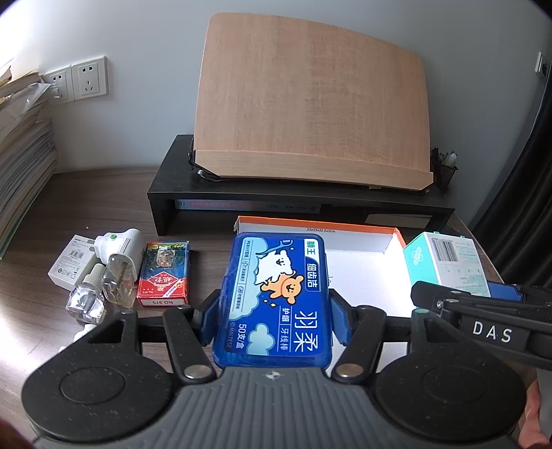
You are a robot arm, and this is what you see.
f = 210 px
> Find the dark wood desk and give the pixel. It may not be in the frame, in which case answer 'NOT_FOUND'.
(86,203)
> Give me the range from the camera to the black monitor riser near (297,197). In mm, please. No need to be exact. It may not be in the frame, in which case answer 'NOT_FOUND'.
275 mm
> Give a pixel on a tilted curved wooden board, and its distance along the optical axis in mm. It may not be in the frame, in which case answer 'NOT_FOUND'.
(311,103), 288 mm
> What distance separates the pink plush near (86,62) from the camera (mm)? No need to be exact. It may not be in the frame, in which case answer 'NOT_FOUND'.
NOT_FOUND
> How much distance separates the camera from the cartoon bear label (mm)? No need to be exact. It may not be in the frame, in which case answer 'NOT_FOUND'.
110 mm
